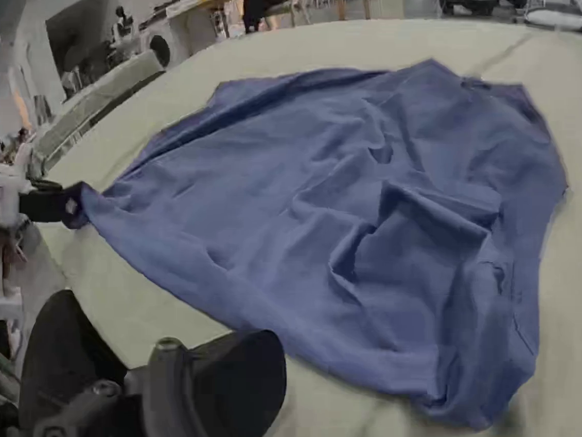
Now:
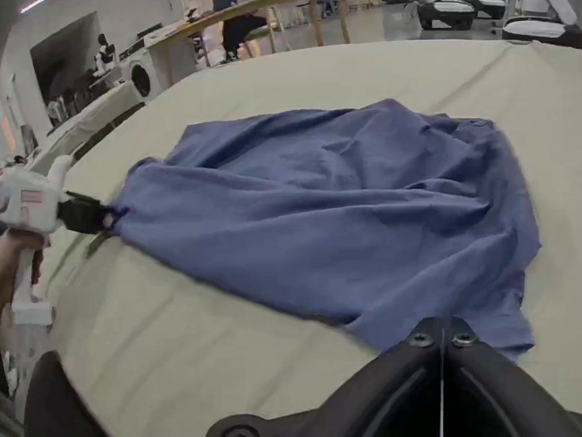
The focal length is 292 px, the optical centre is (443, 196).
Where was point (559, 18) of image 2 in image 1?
[580, 10]
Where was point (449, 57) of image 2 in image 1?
[476, 35]
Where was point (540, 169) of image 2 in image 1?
[565, 129]
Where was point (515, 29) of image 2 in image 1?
[536, 18]
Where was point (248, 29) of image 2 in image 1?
[269, 5]
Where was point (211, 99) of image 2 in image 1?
[240, 62]
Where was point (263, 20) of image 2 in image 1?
out of view
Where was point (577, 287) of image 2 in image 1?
out of view
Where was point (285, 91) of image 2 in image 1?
[318, 56]
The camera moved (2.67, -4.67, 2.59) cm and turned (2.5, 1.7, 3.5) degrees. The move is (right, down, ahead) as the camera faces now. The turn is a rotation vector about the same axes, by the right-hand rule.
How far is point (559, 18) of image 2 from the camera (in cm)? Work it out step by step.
Same point in image 1: (580, 10)
Lens distortion: too large to triangulate
Depth by eye: about 198.9 cm
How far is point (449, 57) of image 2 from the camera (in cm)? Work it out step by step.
Same point in image 1: (476, 35)
Lens distortion: too large to triangulate
Depth by eye: about 70.2 cm
